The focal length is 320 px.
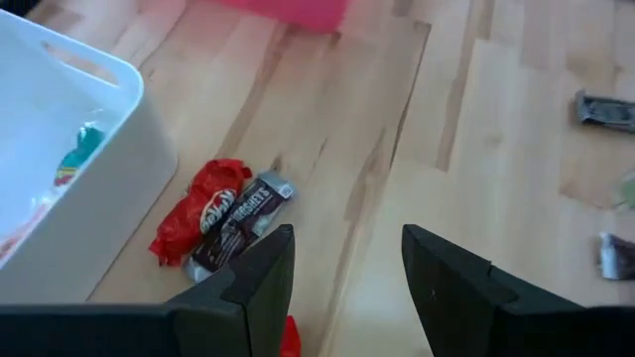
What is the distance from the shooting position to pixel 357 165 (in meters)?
0.251

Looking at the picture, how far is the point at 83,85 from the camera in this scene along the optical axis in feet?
0.741

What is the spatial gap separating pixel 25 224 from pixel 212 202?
0.423 ft

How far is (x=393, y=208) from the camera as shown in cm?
23.8

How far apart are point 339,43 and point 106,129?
8.26 inches

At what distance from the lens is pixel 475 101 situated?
28.0cm

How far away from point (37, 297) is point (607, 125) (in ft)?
1.364

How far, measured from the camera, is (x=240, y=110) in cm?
26.5

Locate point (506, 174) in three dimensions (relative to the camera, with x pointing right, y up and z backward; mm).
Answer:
(148, 6, -253)

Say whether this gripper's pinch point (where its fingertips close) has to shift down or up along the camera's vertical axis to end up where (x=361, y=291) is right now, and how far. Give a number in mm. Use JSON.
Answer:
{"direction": "down", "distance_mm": 54}

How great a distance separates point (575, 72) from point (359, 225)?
0.259m

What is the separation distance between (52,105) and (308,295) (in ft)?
0.788

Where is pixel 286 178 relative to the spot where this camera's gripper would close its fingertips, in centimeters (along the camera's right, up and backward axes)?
(-3.6, 2.1, -13.4)

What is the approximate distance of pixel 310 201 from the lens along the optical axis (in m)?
0.237

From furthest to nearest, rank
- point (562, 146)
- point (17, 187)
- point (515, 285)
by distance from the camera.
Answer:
point (562, 146) > point (17, 187) > point (515, 285)

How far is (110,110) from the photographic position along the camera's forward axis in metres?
0.240

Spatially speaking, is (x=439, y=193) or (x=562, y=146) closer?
(x=439, y=193)

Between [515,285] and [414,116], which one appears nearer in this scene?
[515,285]

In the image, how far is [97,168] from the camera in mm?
160

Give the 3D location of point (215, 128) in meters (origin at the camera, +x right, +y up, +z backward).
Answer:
(-0.084, 0.043, -0.258)

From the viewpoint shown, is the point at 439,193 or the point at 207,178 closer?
the point at 207,178

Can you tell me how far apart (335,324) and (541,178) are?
0.196 metres

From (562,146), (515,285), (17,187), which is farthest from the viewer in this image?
(562,146)

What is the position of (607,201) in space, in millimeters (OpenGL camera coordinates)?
(224, -16, -248)

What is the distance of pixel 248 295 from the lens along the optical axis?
6.1 centimetres

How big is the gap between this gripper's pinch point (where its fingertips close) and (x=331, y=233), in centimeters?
12.0

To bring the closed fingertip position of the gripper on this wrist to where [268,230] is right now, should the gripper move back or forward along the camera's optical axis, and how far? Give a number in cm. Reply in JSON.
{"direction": "forward", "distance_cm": 11.8}
